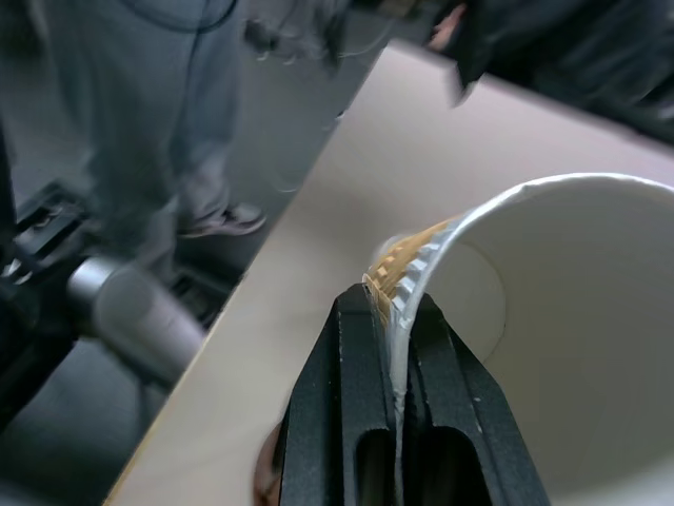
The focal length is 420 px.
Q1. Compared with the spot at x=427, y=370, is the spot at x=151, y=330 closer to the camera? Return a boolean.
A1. false

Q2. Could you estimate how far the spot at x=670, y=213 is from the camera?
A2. 7.1 cm

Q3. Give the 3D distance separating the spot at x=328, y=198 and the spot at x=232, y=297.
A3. 14.3 cm

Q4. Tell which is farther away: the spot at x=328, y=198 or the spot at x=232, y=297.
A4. the spot at x=328, y=198

